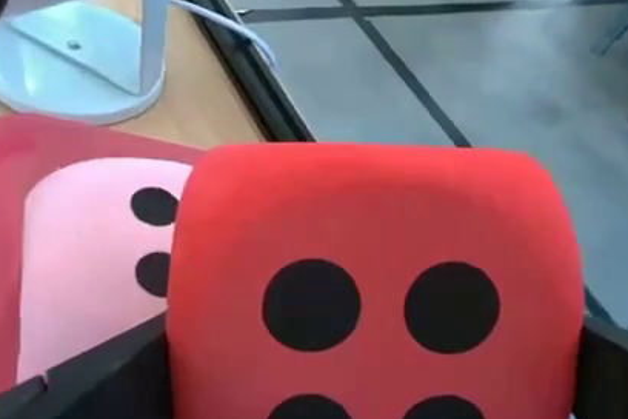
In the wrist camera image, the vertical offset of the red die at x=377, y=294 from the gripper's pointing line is 1.5 centimetres up.
